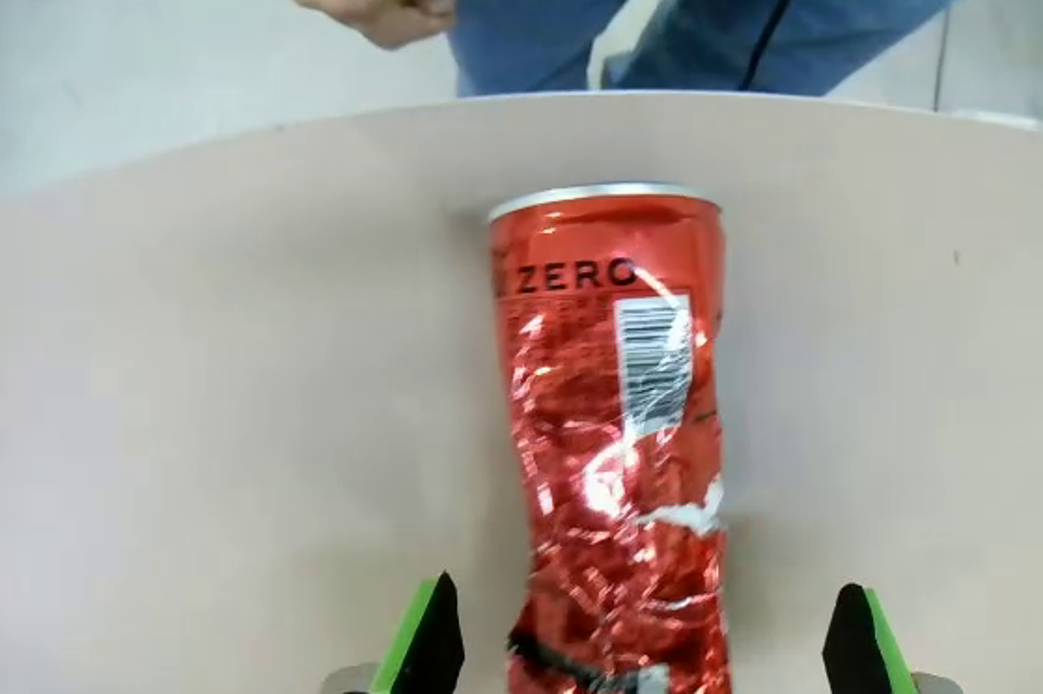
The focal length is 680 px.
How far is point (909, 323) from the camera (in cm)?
17.5
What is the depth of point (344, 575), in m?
0.167
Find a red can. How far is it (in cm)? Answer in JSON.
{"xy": [607, 269], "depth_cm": 11.9}
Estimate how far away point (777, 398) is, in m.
0.174
